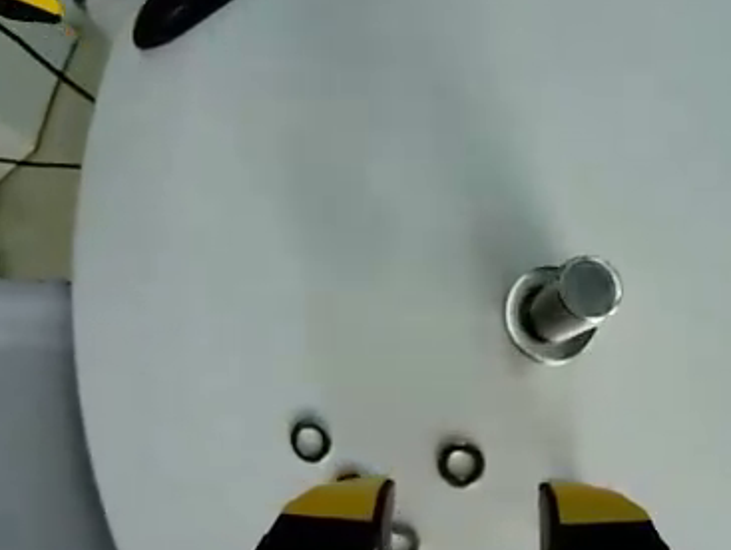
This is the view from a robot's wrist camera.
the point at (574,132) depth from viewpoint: 17.9 centimeters
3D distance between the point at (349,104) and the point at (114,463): 24.1 centimeters
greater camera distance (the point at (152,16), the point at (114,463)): the point at (152,16)
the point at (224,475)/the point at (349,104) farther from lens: the point at (349,104)
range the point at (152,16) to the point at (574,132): 31.2 centimeters
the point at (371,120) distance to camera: 20.6 centimeters
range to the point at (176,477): 18.7 centimeters
